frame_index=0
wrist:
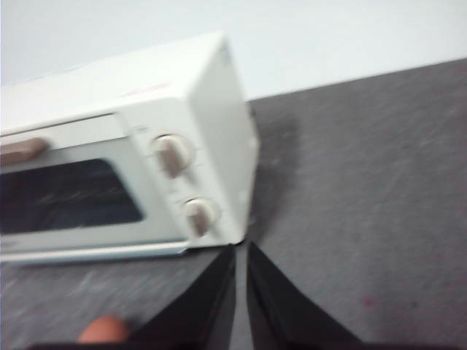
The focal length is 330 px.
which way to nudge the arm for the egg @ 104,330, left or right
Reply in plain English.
Left!

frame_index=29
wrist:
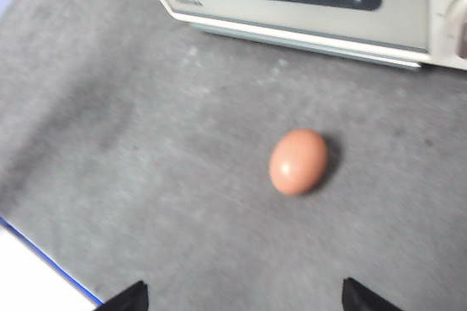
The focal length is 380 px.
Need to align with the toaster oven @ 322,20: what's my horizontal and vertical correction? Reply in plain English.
You'd go 0.067 m right and 0.098 m up.

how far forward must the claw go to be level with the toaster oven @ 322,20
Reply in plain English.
0.262 m more.

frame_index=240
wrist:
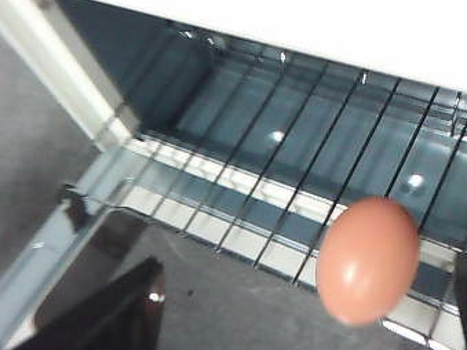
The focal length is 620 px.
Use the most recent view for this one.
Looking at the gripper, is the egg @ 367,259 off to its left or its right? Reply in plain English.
Right.

